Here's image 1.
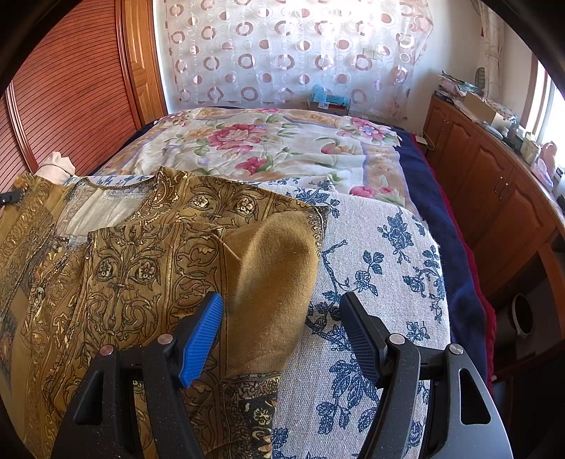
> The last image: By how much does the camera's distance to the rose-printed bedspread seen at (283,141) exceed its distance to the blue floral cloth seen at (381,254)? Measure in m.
0.653
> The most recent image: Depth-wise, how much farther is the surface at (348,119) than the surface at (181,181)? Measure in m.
0.793
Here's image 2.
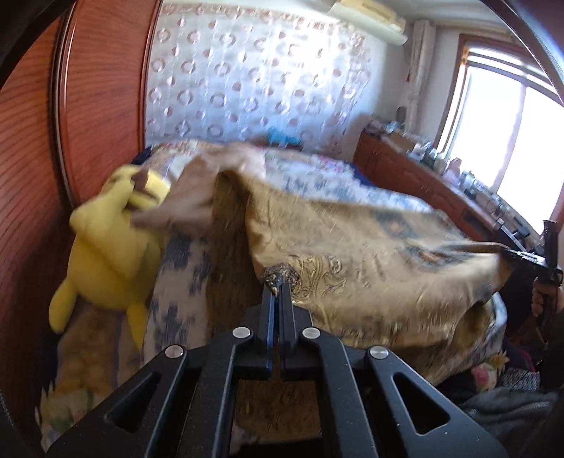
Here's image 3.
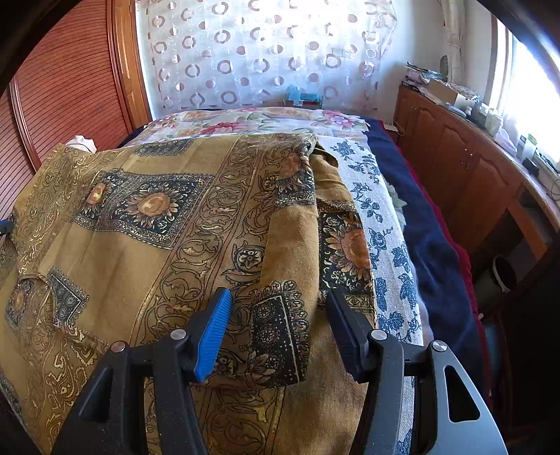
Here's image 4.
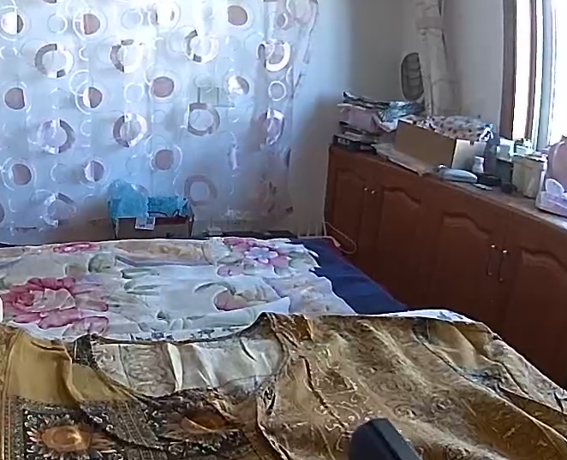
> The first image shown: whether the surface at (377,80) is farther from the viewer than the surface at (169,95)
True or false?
False.
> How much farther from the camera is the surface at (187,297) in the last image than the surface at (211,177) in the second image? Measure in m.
0.864
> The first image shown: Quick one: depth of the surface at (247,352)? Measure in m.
0.095
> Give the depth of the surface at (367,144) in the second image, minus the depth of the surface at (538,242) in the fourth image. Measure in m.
0.575
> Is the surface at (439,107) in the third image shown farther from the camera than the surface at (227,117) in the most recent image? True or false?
False.
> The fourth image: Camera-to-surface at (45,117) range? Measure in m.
1.877
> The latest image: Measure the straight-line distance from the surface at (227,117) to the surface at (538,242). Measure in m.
1.329
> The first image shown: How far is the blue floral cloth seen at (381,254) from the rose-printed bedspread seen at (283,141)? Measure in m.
0.765
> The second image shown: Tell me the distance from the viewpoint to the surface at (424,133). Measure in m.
1.632
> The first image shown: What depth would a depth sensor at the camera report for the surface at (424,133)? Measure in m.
1.406
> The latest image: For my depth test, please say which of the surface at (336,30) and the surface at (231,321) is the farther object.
surface at (336,30)
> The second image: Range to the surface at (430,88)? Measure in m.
1.382
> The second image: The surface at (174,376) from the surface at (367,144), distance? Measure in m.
2.401
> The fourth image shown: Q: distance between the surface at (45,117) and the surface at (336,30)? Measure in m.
1.330
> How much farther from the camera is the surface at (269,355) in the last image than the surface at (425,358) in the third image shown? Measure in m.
0.417
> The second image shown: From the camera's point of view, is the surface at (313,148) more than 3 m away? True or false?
False.
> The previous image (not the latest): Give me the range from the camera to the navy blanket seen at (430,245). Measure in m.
0.519
